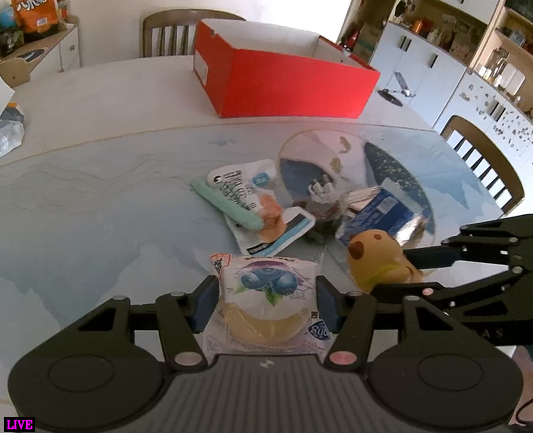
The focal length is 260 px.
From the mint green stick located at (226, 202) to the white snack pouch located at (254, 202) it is 26 millimeters.
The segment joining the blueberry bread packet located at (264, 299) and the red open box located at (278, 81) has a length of 314 millimeters.
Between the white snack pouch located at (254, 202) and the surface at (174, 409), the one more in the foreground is the surface at (174, 409).
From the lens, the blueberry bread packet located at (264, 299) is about 126 millimeters away.
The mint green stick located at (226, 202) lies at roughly 245 millimeters from the camera.
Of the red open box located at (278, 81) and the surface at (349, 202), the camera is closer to the surface at (349, 202).
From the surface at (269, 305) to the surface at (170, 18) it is 1168 millimeters.
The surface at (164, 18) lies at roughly 792 millimeters from the camera.
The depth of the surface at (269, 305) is 124 millimeters.
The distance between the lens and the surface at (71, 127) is 284 millimeters.
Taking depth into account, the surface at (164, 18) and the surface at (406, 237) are 1142 millimeters apart.
